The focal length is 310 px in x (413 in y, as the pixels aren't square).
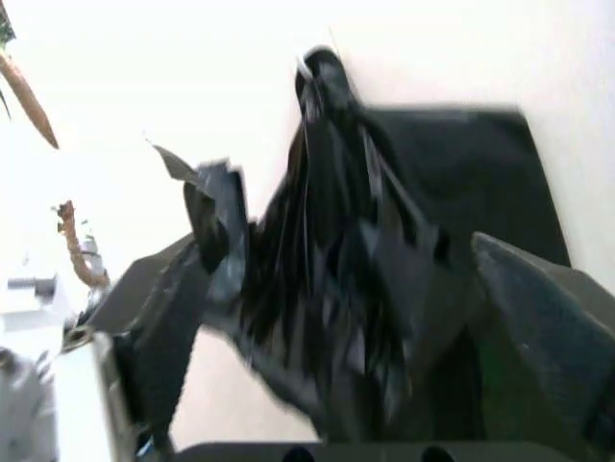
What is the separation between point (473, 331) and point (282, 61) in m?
0.285

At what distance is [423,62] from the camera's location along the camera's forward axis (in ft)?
0.928

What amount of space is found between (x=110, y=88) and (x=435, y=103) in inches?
19.46

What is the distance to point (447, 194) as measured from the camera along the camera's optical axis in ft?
0.931

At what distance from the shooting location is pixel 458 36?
26.5 cm

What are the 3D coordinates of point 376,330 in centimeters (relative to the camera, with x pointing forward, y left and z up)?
(31.1, -7.2, -7.2)

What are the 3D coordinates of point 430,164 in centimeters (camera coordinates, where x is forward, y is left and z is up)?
(28.6, -11.6, 4.8)

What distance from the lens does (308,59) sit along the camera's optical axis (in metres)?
0.329

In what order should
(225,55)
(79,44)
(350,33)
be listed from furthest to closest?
(79,44), (225,55), (350,33)

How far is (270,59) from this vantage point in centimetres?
35.4

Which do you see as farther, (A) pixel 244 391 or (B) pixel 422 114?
(A) pixel 244 391

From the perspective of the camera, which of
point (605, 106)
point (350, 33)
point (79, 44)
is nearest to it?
point (605, 106)

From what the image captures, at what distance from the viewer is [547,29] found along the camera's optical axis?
237 millimetres

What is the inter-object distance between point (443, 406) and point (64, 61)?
704 mm

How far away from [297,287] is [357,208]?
0.097m

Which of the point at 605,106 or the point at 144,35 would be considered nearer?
the point at 605,106

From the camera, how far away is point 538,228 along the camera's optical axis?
25.1 cm

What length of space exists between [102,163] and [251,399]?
1.348 feet

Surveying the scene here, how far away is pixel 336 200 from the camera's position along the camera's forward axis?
32.8cm

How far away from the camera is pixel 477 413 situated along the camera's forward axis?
0.957 ft

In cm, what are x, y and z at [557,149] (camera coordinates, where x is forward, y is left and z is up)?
(25.0, -20.6, 5.1)

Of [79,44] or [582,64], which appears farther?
[79,44]

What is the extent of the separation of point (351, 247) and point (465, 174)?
0.383 feet
